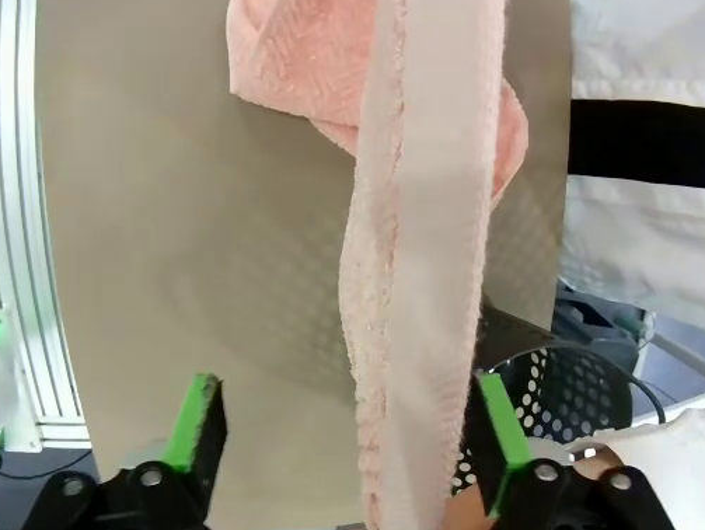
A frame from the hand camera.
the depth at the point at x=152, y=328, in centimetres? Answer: 51.6
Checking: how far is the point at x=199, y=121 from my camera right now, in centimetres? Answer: 47.0
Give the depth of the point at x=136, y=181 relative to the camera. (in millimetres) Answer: 471
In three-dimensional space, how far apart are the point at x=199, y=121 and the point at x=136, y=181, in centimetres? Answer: 8.8
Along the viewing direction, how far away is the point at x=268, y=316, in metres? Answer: 0.542
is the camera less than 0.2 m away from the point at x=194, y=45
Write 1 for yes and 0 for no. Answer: 0
